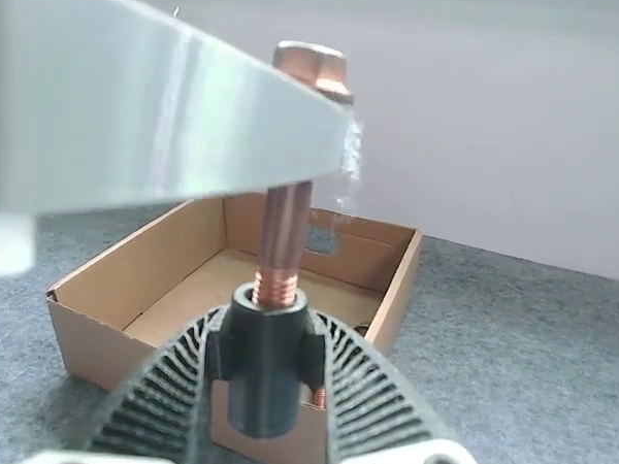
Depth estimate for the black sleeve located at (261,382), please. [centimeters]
Somewhere near 11.4 centimeters.

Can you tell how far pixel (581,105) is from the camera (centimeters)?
Looks like 37.9 centimeters.

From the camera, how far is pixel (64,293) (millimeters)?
Depth: 286 millimeters.

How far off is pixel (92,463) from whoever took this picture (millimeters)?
Pixel (92,463) sits about 72 millimeters away.

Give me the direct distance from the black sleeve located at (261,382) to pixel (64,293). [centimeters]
Around 21.9 centimeters.

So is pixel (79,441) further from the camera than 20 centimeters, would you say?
No.

